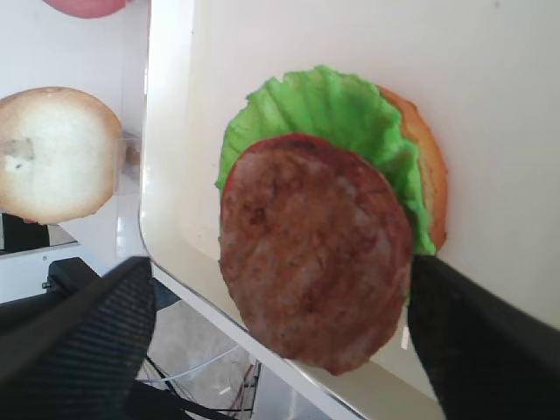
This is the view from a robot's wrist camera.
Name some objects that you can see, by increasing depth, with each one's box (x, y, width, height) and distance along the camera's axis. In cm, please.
white tray: [141, 0, 419, 416], 15.4 cm
brown burger patty: [220, 135, 193, 239], 16.4 cm
green lettuce leaf: [216, 66, 220, 189], 17.2 cm
top burger bun: [0, 88, 122, 136], 28.8 cm

